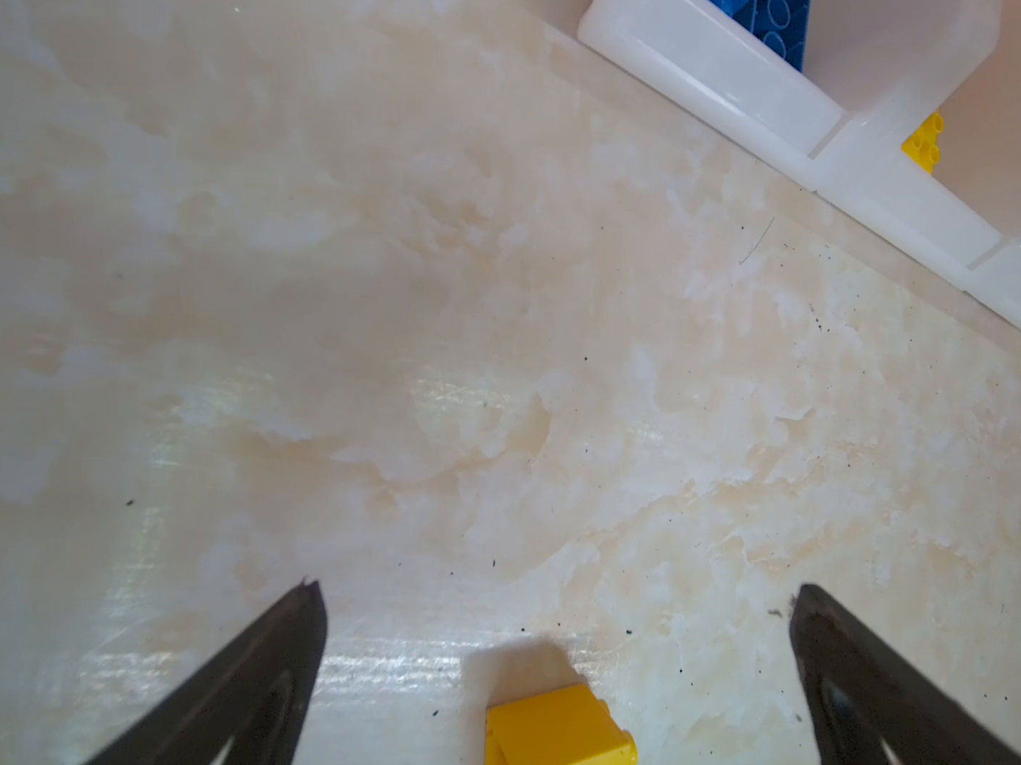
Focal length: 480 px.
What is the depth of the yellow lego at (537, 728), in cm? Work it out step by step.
Physical size ≈ 4.3 cm
Edges: (487, 728), (618, 728)
Apparent size = 618 - 487 = 131 px
Depth = focal length * physical size / apparent size = 480 * 4.3 / 131 = 15.8 cm
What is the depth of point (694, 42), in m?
0.16
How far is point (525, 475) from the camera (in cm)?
17.5
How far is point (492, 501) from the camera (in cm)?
16.9
